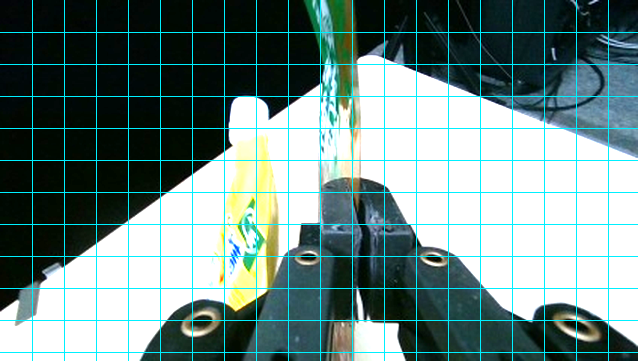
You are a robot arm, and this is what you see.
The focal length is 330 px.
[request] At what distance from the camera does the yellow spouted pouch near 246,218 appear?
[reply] about 151 millimeters
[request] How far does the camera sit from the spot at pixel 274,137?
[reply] about 414 millimeters
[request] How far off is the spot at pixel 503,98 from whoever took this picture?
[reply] about 1263 millimeters
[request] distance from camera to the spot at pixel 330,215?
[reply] about 86 millimeters
